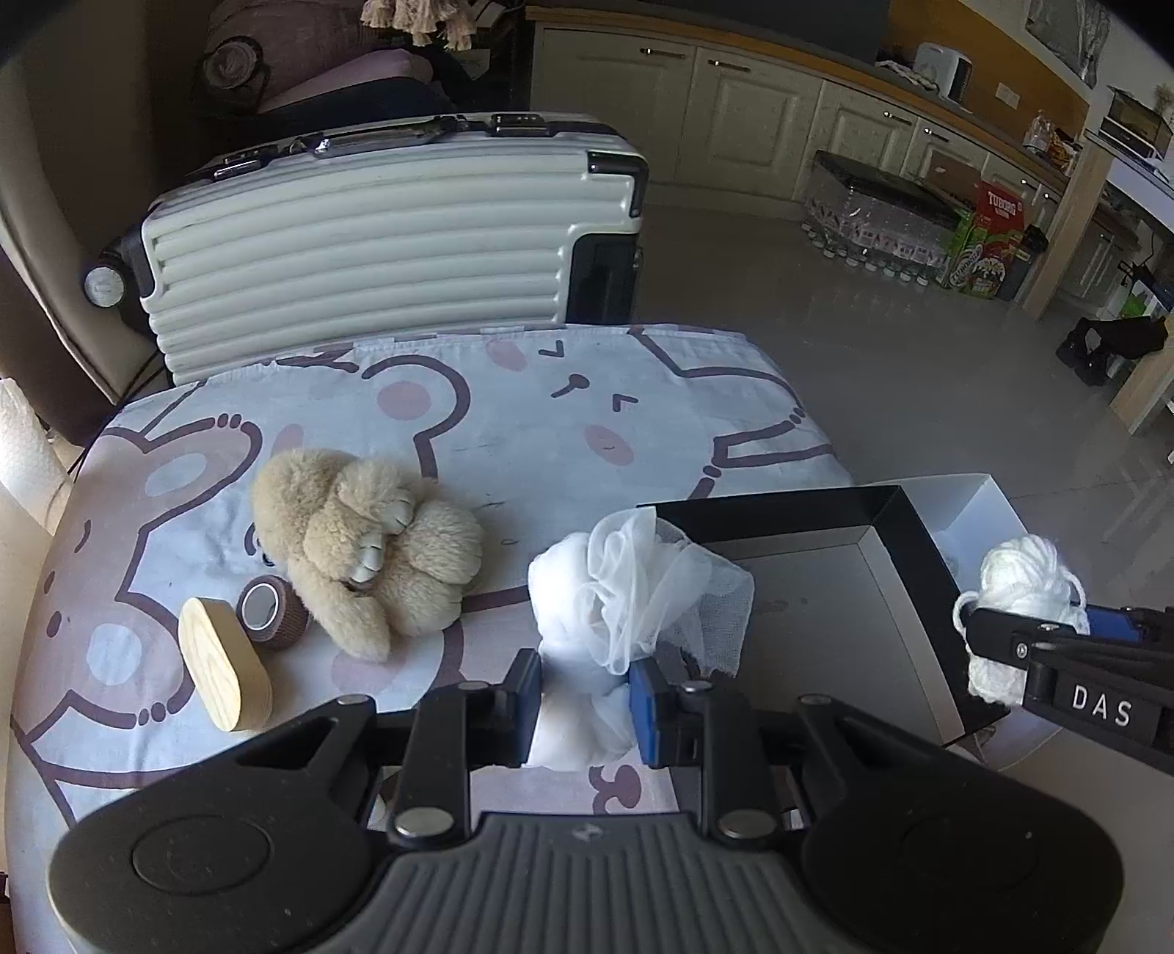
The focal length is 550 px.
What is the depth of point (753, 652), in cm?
32.4
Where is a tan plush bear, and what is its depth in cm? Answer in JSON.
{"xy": [381, 558], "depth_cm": 28.0}
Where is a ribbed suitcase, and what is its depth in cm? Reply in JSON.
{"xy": [442, 223], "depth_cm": 39.3}
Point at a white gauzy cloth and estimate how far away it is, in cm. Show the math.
Position in the image: (613, 588)
Opposite edges: (541, 639), (742, 639)
Span in pixels = 742 - 541 = 201 px
Actual span: about 5.5 cm
Distance = focal length * actual span / span in pixels = 550 * 5.5 / 201 = 15.0 cm
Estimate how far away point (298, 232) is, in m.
0.358
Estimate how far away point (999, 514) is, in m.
0.534
